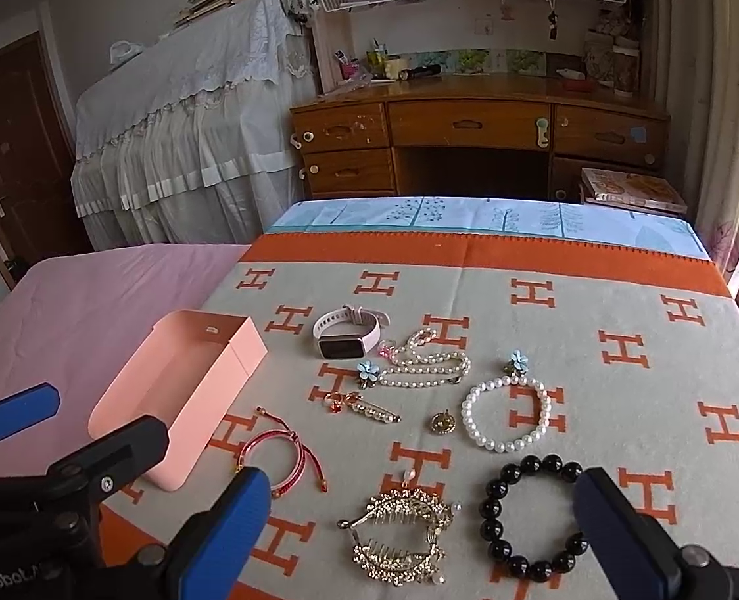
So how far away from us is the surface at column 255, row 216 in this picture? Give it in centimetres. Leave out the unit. 150.0
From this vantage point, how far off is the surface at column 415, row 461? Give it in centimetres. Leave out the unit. 27.8
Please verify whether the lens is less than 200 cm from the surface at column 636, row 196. Yes.
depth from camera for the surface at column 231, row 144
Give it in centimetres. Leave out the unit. 131.6
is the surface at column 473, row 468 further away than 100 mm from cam Yes.
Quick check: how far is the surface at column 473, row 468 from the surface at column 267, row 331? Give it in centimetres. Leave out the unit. 26.8
